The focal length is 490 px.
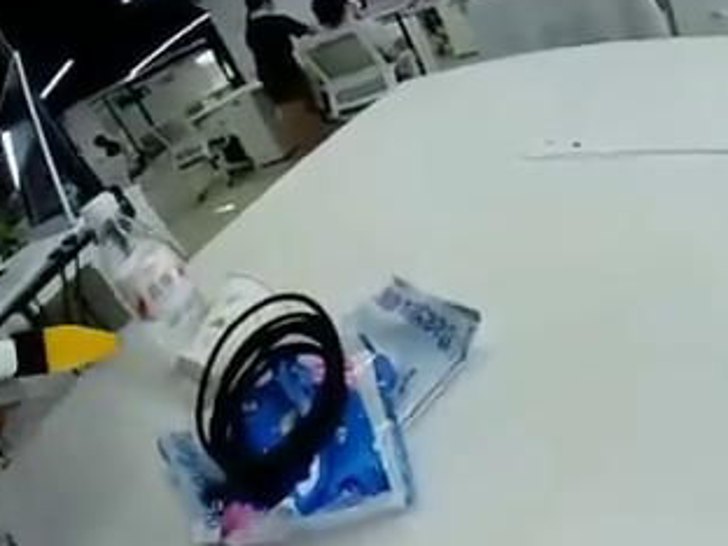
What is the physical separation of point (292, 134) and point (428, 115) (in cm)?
299.4

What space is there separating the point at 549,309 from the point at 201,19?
5730 mm

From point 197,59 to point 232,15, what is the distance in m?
0.639

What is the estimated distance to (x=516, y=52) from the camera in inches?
41.95

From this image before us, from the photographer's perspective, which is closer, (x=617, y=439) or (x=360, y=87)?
(x=617, y=439)

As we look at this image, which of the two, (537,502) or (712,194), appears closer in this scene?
(537,502)

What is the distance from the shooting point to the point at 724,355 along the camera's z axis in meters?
0.210

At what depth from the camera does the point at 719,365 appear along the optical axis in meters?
0.207

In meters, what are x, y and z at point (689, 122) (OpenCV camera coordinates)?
(0.357, -0.184, 0.443)

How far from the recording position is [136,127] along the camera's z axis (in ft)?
16.323

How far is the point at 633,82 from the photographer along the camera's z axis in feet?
1.979

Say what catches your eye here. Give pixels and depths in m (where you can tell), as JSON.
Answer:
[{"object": "bottle", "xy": [143, 276], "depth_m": 0.367}, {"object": "wide table", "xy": [722, 334], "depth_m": 0.221}, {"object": "packets", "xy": [313, 451], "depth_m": 0.232}, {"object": "cable", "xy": [267, 393]}]

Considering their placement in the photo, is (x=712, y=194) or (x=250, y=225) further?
(x=250, y=225)

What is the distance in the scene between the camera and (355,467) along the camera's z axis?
23.6 cm

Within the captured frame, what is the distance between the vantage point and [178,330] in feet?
1.292

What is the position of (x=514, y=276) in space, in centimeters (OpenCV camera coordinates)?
(10.7, 0.0, 34.1)

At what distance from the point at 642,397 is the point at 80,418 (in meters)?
0.500

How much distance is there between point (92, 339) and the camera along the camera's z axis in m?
0.251
